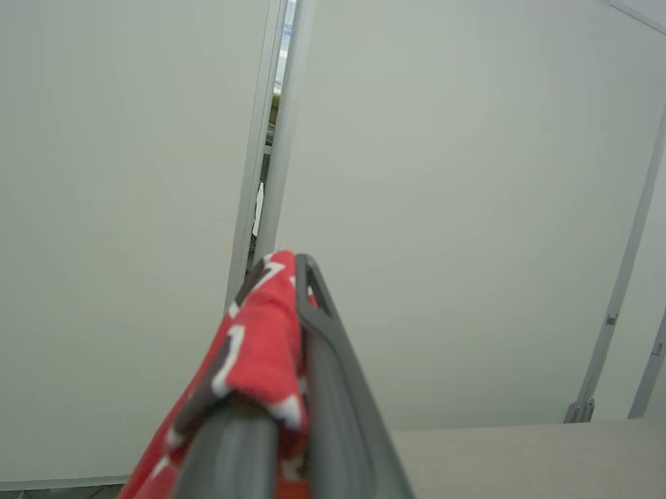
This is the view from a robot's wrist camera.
Subtracting the depth of the spot at pixel <527, 34> from that of the spot at pixel <660, 242> gives twenty-one centimetres.
Subtracting the depth of the spot at pixel <73, 373> from that of the spot at pixel <528, 81> gives twenty-one centimetres.
Subtracting the depth of the spot at pixel <255, 314> from that of the spot at pixel <121, 375> gives fifty centimetres.
